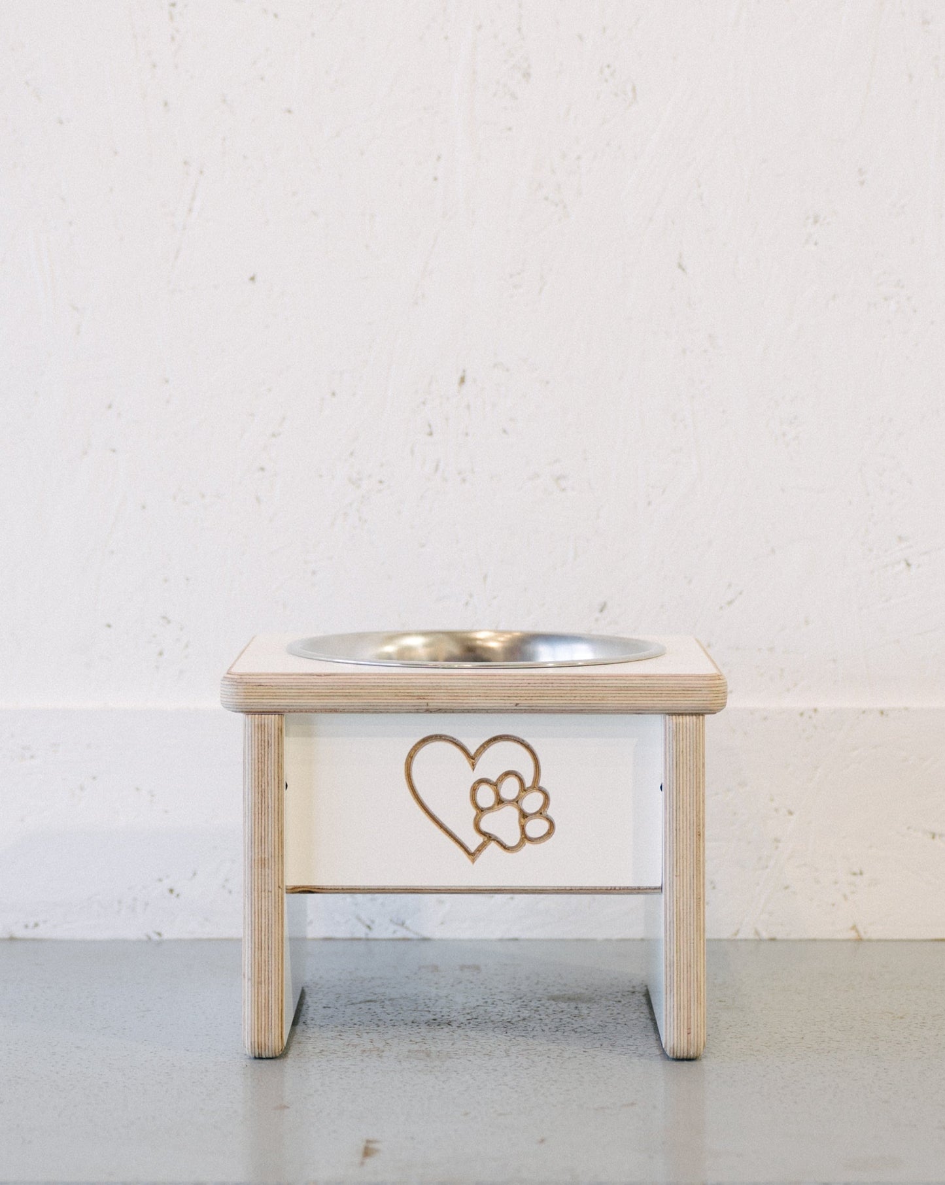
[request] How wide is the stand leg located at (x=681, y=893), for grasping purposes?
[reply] 2.3 centimetres
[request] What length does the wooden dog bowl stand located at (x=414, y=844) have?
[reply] 21.2 centimetres
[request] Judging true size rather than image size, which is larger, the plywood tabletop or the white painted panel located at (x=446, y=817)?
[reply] the plywood tabletop
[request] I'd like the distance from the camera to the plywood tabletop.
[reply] 79.8 centimetres
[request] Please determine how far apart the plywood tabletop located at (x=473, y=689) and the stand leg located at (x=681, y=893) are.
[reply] 13.3 centimetres
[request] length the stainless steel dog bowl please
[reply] 19.5 centimetres
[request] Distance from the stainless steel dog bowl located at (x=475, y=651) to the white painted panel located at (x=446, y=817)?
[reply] 12.9 centimetres
